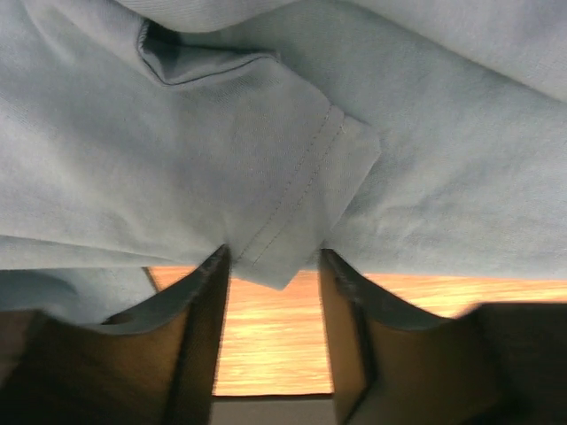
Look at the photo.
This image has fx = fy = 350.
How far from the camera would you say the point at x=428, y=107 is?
about 0.13 meters
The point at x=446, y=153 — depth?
about 0.13 meters
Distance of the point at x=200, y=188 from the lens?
about 0.14 meters
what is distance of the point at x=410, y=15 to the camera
about 0.11 meters
